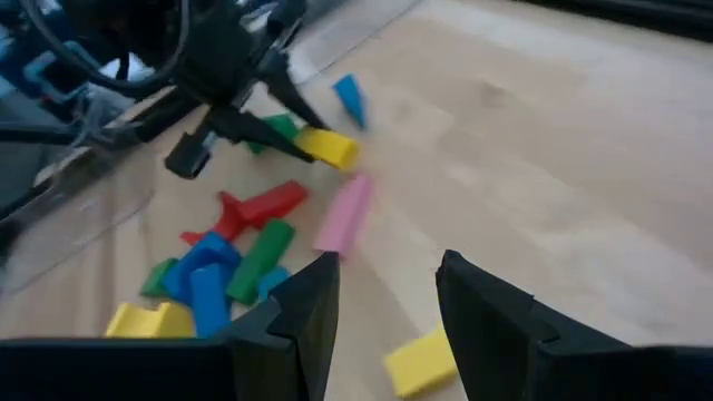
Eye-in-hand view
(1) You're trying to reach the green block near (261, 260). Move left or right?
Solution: Left!
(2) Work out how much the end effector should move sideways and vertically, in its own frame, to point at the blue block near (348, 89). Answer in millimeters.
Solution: In the gripper frame, pointing the fingers straight at the blue block near (348, 89) calls for a shift of 23 millimeters left and 33 millimeters up.
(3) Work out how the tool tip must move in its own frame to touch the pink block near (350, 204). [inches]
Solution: It's 0.7 inches left, 2.0 inches down and 7.2 inches forward in the gripper's frame.
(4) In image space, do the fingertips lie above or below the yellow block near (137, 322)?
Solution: In the image, the fingertips are above the yellow block near (137, 322).
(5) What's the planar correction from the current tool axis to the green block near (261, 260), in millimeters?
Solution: You'd move 92 millimeters left and 94 millimeters down.
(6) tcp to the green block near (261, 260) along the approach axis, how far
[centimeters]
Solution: The green block near (261, 260): 16.7 centimeters.
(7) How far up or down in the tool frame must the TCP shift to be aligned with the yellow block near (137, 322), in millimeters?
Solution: Move 149 millimeters down.
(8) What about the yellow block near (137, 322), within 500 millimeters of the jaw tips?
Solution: Yes.
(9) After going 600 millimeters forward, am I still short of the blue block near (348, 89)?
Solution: No.
